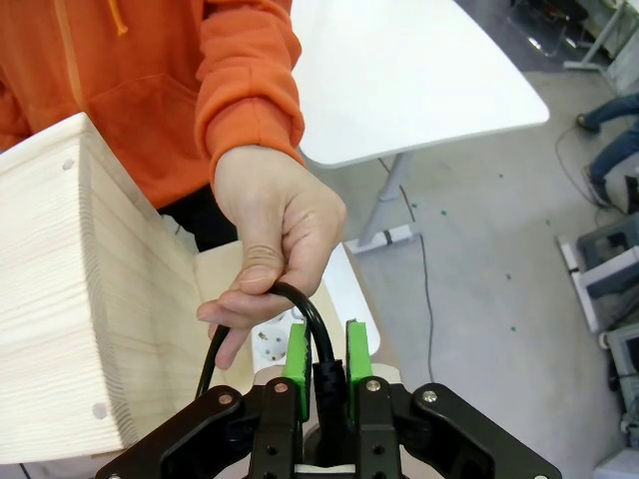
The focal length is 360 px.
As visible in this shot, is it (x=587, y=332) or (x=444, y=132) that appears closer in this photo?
(x=444, y=132)

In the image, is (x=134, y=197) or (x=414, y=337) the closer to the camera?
(x=134, y=197)

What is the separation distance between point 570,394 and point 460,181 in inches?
45.97

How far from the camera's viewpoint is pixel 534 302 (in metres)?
1.446

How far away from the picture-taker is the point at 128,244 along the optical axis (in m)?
0.230

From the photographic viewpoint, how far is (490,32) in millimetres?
2190

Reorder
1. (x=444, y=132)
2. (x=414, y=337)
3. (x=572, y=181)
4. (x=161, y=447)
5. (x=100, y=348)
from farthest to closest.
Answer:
(x=572, y=181) → (x=414, y=337) → (x=444, y=132) → (x=100, y=348) → (x=161, y=447)

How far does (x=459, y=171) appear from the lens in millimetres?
1668

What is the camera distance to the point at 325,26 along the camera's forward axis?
73.2 cm

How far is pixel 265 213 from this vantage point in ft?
0.665

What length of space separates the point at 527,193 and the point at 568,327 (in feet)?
2.360

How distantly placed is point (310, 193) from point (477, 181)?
5.468 feet

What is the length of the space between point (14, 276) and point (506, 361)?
63.06 inches

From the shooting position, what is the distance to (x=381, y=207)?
1117 mm

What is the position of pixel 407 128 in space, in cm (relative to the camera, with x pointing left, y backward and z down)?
(-16.3, -63.6, -22.3)

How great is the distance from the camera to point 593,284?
1.404m

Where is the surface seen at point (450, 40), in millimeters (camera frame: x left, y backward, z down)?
(-323, -753, -514)

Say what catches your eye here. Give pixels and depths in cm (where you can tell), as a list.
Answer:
- white side table (420,80): 68.6 cm
- cable (308,311)
